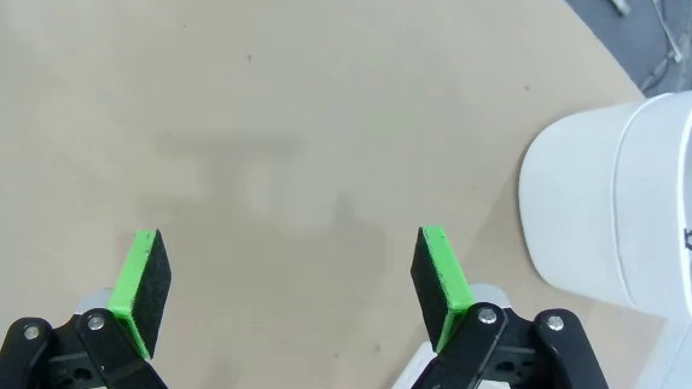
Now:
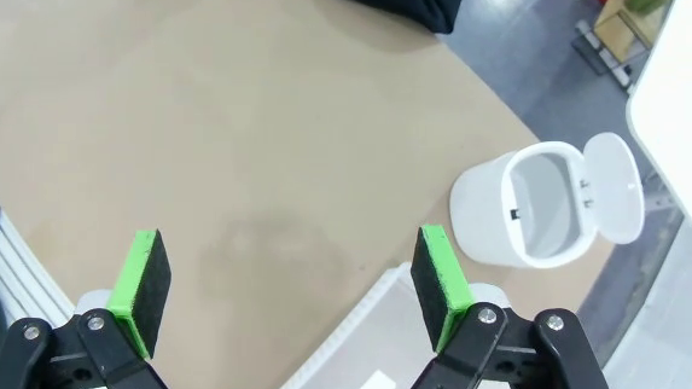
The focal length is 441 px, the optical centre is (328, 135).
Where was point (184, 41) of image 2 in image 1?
out of view
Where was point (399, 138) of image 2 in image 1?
[419, 84]
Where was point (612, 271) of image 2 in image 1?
hidden
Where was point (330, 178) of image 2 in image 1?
[291, 186]
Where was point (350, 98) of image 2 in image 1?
[313, 12]
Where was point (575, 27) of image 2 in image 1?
out of view
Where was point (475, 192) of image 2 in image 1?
[592, 187]
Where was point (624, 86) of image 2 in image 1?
out of view
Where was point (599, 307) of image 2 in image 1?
hidden
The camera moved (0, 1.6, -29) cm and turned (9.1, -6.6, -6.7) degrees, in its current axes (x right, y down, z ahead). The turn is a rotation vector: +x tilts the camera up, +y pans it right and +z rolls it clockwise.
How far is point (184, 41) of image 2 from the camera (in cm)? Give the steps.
Same point in image 1: out of view, so can't triangulate
Depth ~ 54.2 cm
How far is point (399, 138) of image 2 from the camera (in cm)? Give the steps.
Same point in image 1: (419, 84)
Lens distortion: small
Without the rotation = (419, 84) rotated by (-9.1, 6.6, 6.7) degrees = (474, 168)
Shift in x = 474 - 399 = 75 px
Pixels from centre = 474 - 328 = 146 px
Depth = (focal length * move right - pixels from centre * move ahead) / shift = (441 * 0 - 146 * (-29)) / 75 = (0 - (-4234)) / 75 = 4234 / 75 = 56.5 cm
